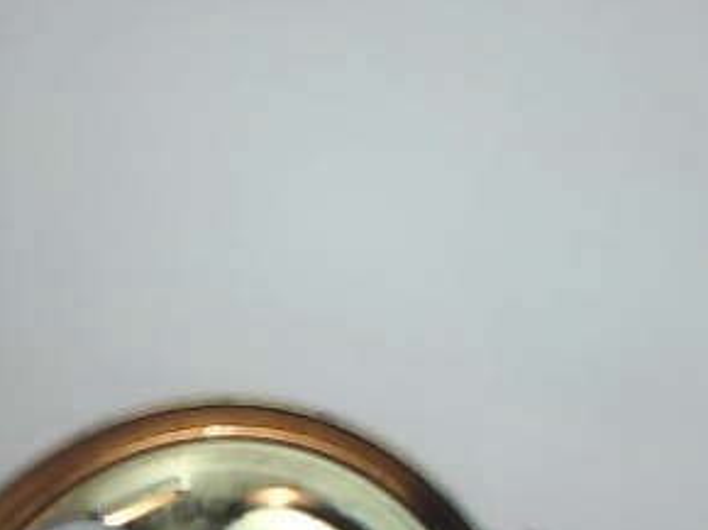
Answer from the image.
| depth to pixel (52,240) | 245 millimetres |
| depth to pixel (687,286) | 219 millimetres |
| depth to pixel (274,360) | 225 millimetres |
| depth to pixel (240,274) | 234 millimetres |
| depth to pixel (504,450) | 210 millimetres |
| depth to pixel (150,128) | 255 millimetres |
